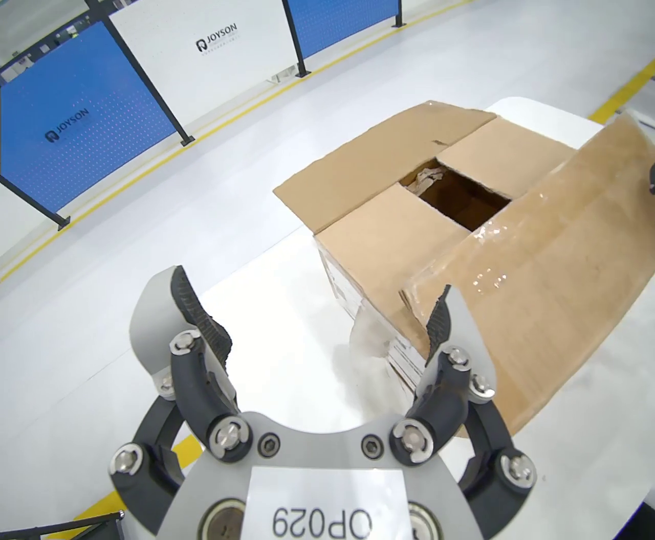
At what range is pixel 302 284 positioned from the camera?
436 millimetres

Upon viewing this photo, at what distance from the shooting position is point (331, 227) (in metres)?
0.269

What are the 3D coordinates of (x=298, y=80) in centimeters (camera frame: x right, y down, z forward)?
(-20.6, -209.1, 252.5)

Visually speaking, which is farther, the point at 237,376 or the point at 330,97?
the point at 330,97

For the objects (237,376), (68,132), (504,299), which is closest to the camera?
(504,299)

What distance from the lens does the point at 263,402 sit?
13.51 inches

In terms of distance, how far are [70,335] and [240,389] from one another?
169.7 cm

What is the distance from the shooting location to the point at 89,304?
1466 mm

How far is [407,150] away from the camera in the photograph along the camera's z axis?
306 millimetres

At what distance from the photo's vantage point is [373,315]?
0.754 feet

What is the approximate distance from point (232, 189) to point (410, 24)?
3170 mm

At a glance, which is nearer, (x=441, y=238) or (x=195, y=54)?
(x=441, y=238)

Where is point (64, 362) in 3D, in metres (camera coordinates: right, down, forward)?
(-1.426, 0.486, 1.270)

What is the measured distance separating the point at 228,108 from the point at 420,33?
228.2 centimetres

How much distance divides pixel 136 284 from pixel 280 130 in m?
1.619

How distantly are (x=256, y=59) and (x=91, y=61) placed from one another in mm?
1364

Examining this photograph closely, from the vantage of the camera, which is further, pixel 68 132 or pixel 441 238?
pixel 68 132

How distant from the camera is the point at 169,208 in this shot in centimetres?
180.3

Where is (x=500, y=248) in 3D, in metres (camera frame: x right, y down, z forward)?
(0.153, -0.024, 0.200)

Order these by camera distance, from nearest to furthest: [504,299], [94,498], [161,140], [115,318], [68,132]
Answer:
[504,299] → [94,498] → [115,318] → [68,132] → [161,140]

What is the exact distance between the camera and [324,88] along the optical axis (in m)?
2.273

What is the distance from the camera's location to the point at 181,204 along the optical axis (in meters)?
1.796

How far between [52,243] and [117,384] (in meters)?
1.773
